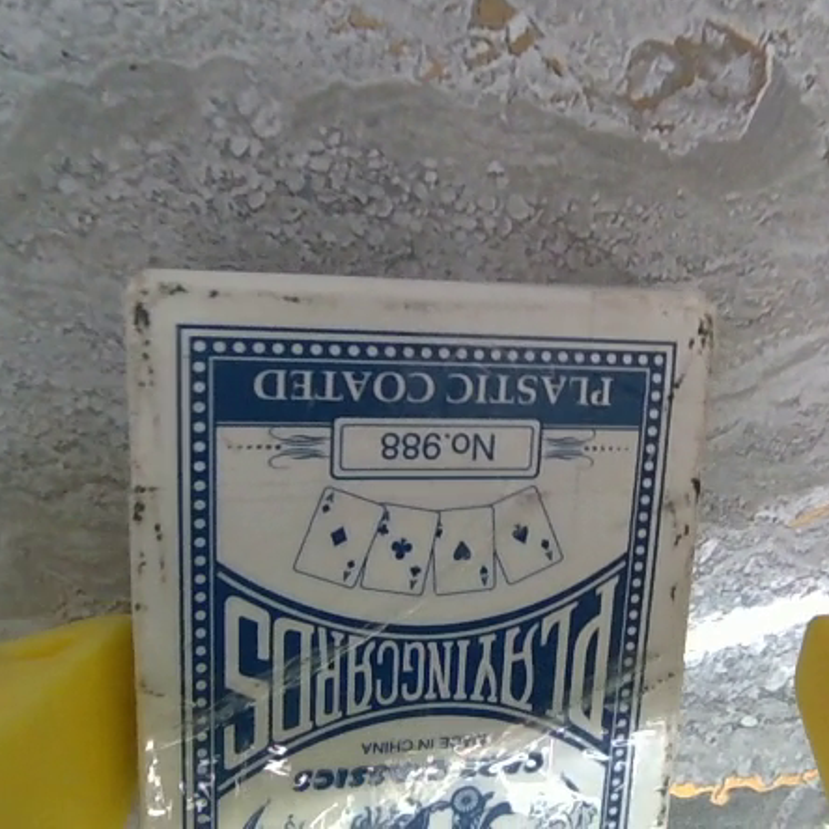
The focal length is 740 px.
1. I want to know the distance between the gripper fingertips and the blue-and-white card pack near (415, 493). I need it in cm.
2.7 centimetres
